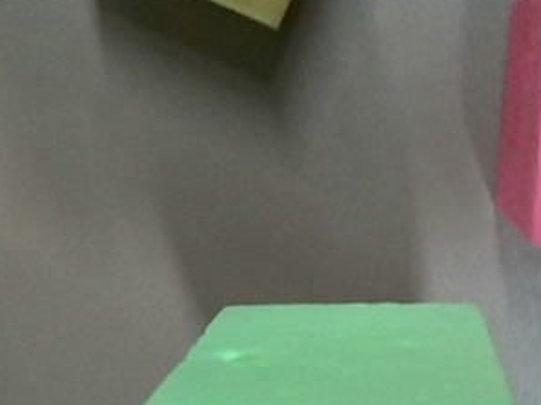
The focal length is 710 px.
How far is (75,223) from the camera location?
0.749 ft

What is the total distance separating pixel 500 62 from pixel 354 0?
0.151 ft

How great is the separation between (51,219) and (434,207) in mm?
117

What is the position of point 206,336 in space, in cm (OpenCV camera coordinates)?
(-1.3, 2.8, 15.2)

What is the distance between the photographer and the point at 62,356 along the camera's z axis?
23.5 centimetres

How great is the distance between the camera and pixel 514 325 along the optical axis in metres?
0.21

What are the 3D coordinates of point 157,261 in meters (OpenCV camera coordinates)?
(-0.033, 0.018, 0.225)

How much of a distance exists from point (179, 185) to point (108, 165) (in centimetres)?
2.2

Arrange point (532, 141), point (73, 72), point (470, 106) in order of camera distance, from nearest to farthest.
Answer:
point (532, 141) < point (470, 106) < point (73, 72)

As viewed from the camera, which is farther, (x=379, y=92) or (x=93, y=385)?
(x=93, y=385)

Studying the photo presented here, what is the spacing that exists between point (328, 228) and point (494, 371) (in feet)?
0.31

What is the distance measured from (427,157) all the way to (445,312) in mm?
58

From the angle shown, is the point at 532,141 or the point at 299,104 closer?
the point at 532,141

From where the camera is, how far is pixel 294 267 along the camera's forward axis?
217mm

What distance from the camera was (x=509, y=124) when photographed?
7.19 inches

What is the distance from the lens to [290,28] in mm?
207

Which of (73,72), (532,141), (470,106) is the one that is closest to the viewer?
(532,141)

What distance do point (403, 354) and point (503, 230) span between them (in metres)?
0.08

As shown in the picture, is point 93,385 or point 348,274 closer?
point 348,274

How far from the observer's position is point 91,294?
23.1 centimetres

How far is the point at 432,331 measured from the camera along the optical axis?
5.92 inches

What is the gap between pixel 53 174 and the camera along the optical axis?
0.23 metres

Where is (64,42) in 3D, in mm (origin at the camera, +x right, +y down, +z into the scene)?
(-60, -47, 221)
